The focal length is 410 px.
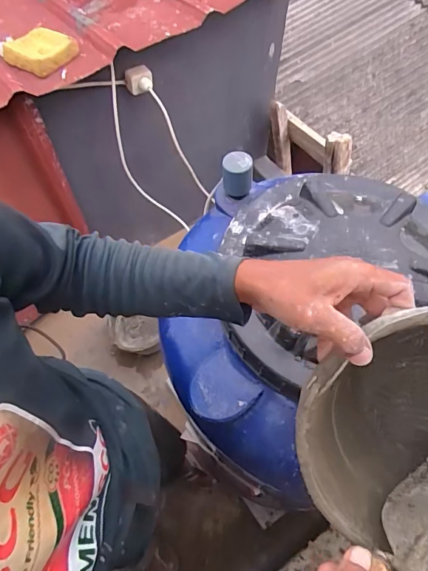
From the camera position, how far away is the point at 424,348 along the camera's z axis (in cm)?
48.2

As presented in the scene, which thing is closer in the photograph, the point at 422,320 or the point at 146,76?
the point at 422,320

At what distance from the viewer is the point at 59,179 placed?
117.5 centimetres

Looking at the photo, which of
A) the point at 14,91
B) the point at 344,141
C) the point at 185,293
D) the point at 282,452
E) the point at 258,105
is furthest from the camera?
the point at 258,105

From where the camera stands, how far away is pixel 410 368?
1.621 feet

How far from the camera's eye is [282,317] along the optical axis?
13.50 inches

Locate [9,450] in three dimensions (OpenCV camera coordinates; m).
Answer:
(-0.131, 0.106, 0.267)

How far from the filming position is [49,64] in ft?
3.186

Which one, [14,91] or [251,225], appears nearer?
[251,225]

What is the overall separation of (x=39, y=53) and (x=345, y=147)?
91.4 cm

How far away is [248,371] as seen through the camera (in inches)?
25.70

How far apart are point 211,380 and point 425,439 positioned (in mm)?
305

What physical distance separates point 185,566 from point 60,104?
4.465 ft

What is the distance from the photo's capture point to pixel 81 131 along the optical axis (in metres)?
1.157

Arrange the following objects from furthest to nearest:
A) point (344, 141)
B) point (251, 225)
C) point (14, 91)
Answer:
point (344, 141)
point (14, 91)
point (251, 225)

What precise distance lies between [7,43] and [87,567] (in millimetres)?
1162

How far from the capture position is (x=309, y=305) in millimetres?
323

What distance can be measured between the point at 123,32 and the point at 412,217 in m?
0.872

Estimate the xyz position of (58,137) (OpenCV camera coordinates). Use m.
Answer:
(-0.437, -0.419, 1.160)

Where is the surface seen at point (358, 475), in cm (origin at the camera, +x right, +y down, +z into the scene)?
(15.7, 20.6, 45.1)

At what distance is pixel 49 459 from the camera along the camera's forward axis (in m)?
0.343

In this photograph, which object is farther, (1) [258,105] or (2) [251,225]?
(1) [258,105]

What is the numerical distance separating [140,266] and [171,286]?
4.2 cm
